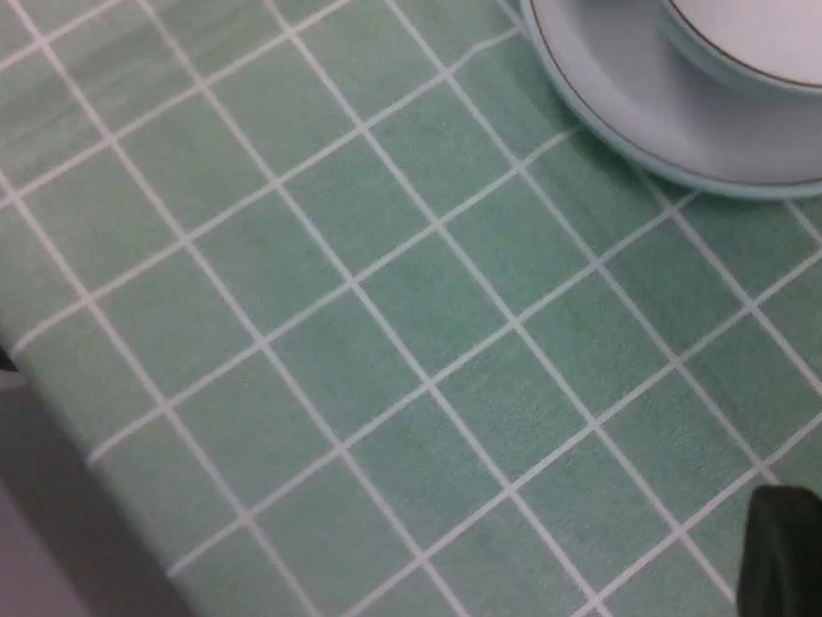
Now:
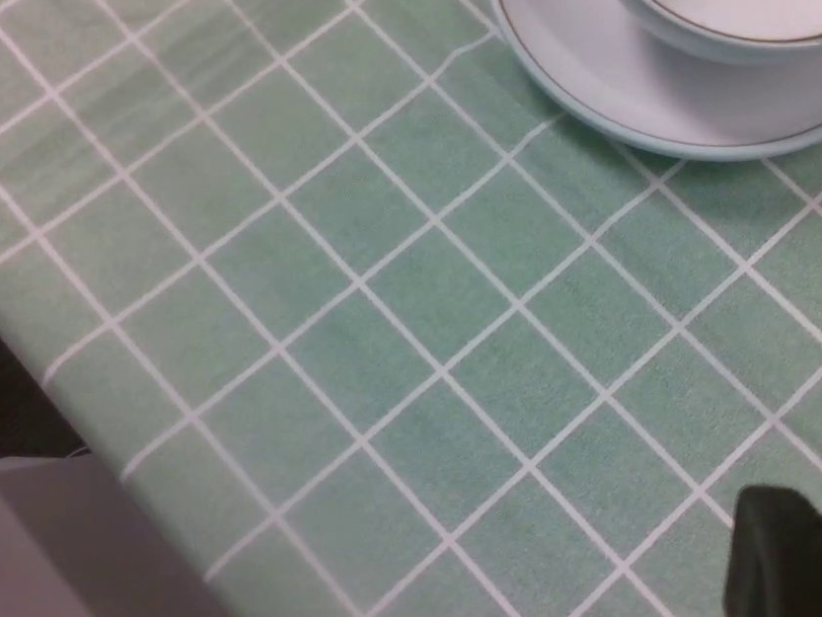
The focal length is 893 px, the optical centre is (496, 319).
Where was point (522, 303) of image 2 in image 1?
[519, 321]
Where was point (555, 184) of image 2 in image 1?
[565, 198]
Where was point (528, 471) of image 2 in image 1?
[508, 495]
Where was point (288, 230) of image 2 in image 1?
[282, 219]
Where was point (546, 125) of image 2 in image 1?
[562, 137]
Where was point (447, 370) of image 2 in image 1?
[435, 383]
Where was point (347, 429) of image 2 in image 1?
[326, 435]
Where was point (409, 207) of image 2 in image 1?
[411, 208]
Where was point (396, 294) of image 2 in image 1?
[389, 299]
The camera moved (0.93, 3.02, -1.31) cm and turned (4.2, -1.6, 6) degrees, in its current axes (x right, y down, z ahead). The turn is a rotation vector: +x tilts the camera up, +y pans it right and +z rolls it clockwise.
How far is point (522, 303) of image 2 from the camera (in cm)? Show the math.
Match in image 1: (519, 321)
Lens distortion: small
Without the rotation = (519, 321) rotated by (-4.2, 1.6, -6) degrees = (548, 383)
Parallax in y = 383 - 303 = 80 px
Pixels from centre = 383 - 319 = 64 px
Depth = (focal length · move down - pixels from centre · move ahead) / parallax = (893 · 3.02 - 64 · (-1.31)) / 80 = (2696.86 - (-83.84)) / 80 = 2780.7 / 80 = 34.8 cm
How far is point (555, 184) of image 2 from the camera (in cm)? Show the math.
Match in image 1: (565, 198)
Lens distortion: small
Without the rotation = (565, 198) rotated by (-4.2, 1.6, -6) degrees = (580, 256)
Parallax in y = 256 - 184 = 72 px
Pixels from centre = 256 - 319 = -63 px
Depth = (focal length · move down - pixels from centre · move ahead) / parallax = (893 · 3.02 - (-63) · (-1.31)) / 72 = (2696.86 - 82.53) / 72 = 2614.33 / 72 = 36.3 cm
